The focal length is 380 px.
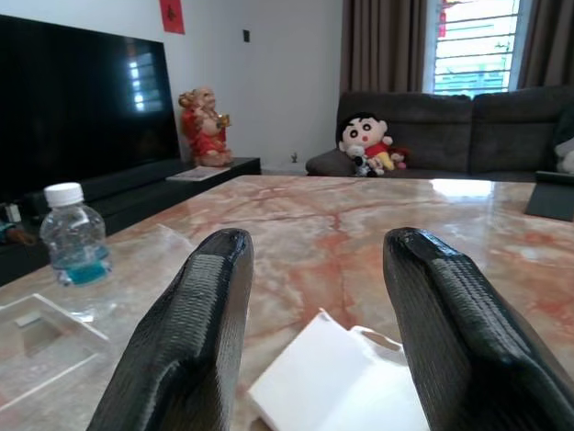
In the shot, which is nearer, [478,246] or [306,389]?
[306,389]

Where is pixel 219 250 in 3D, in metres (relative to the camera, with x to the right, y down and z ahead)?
(-0.014, 0.007, 0.080)

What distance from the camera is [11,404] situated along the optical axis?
0.900 feet

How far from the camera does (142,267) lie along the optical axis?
0.43 metres

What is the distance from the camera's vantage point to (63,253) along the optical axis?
1.148 feet

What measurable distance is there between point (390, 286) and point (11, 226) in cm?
127.9

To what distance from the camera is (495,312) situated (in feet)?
0.20

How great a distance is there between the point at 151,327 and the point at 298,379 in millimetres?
233

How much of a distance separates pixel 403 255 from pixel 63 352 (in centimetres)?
34.2

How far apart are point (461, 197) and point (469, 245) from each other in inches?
9.86

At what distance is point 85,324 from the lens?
1.130ft

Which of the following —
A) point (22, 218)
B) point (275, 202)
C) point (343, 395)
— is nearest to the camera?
point (343, 395)

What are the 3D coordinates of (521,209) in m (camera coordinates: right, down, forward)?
(0.399, -0.009, 0.633)

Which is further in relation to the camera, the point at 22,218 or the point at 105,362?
the point at 22,218

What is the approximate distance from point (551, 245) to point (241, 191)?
60.0 cm

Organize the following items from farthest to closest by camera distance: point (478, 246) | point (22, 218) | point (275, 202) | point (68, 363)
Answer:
point (22, 218) > point (275, 202) > point (478, 246) > point (68, 363)

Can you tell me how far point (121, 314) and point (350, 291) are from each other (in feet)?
0.76

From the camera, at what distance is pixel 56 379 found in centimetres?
29.3

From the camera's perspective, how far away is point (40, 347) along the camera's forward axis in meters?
0.33

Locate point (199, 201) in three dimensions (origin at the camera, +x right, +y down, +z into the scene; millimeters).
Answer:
(-189, -30, 818)

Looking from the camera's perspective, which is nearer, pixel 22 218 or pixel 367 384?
pixel 367 384

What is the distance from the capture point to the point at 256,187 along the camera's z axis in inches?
35.85

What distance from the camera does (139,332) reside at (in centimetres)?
6.3
